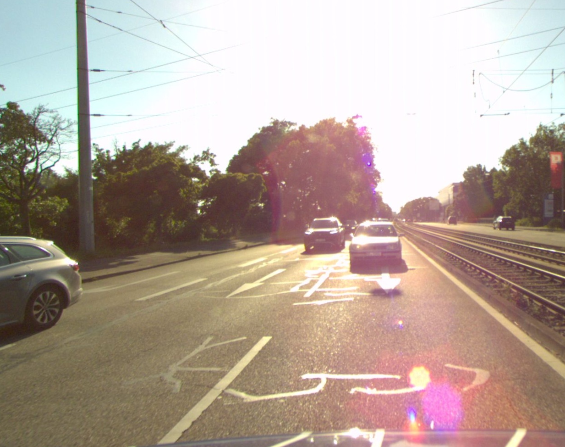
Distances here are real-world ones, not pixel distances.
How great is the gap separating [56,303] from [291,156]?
46.4 m

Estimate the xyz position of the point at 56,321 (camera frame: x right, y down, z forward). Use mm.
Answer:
(-3342, 1526, 7522)

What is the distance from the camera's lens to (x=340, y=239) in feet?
69.1

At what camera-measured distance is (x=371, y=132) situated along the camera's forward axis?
7328cm

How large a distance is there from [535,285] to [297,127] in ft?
191

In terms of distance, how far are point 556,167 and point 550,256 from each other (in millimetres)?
37849

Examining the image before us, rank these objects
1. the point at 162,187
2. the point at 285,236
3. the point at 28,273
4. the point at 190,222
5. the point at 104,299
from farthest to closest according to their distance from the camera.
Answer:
the point at 285,236
the point at 190,222
the point at 162,187
the point at 104,299
the point at 28,273

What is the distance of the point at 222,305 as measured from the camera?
8875 millimetres

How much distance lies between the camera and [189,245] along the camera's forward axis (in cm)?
2619

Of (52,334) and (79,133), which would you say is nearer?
(52,334)

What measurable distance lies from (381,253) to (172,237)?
66.7ft

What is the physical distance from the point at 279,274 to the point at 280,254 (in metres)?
7.63

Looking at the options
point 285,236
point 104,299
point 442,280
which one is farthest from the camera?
point 285,236

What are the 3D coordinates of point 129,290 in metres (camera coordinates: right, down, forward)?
(-3.65, 1.70, 11.84)

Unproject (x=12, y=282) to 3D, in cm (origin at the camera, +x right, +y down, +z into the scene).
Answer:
(-363, 81, 694)

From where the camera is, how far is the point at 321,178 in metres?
50.0

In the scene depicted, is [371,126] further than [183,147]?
Yes

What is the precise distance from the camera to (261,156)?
62.4 meters

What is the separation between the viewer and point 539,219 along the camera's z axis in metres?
52.6

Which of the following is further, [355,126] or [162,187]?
[355,126]

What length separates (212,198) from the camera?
32.3m

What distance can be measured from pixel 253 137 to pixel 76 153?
60170mm

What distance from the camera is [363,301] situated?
8.24 metres
